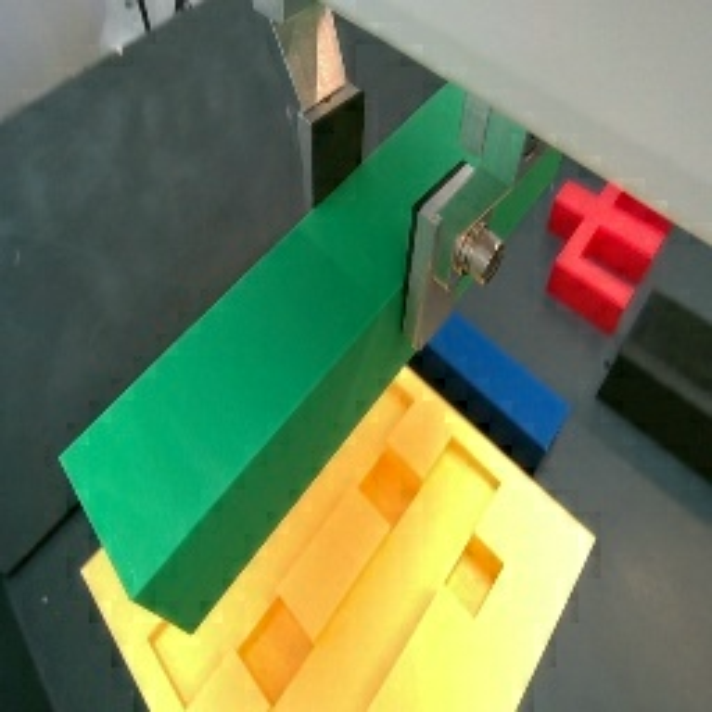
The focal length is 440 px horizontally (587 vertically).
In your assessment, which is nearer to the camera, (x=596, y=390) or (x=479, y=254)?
(x=479, y=254)

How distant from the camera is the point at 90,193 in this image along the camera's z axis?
35.0 cm

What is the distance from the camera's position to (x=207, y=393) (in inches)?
4.77

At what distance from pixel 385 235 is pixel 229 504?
0.273ft

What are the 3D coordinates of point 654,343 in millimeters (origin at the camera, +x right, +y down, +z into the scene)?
(270, -10, 379)

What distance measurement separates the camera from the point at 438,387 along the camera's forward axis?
1.249ft

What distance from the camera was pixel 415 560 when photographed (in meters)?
0.28

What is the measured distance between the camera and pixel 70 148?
0.34 meters

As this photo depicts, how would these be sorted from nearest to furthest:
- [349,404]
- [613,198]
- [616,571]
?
[349,404] → [616,571] → [613,198]

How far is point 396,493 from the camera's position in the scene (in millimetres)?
313

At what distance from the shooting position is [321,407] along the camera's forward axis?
0.426 feet

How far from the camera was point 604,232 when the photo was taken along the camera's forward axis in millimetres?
424

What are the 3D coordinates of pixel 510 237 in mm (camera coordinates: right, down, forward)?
(175, -98, 466)

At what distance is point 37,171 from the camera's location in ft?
1.08

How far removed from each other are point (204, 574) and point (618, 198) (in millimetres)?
517

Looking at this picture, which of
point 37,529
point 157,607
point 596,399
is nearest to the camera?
point 157,607

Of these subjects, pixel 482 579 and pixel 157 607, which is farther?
pixel 482 579

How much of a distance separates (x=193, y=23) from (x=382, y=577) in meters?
0.38

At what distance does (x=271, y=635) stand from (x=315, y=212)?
0.21 m

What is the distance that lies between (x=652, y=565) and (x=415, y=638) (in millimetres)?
189

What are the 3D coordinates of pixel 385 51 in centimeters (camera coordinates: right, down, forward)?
(4.3, -26.5, 49.6)

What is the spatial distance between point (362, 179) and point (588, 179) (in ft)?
1.48

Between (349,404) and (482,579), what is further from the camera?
(482,579)
